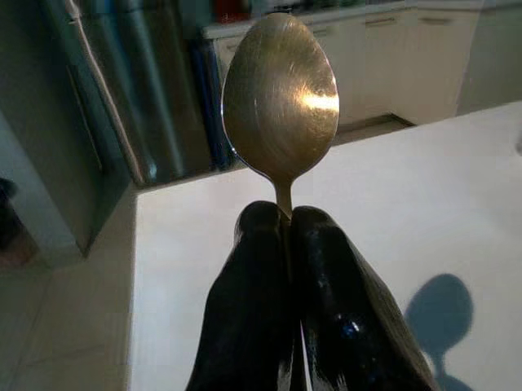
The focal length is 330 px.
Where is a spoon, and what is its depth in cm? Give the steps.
Location: (280, 99)
Edges: (225, 81), (331, 139)
Apparent size = sqrt((331 - 225)^2 + (139 - 81)^2) = 121 px
Actual size: about 4.2 cm
Distance from the camera = focal length * actual size / apparent size = 330 * 4.2 / 121 = 11.5 cm
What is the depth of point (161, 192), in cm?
37.5
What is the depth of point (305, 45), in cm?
12.2
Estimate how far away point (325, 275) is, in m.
0.07
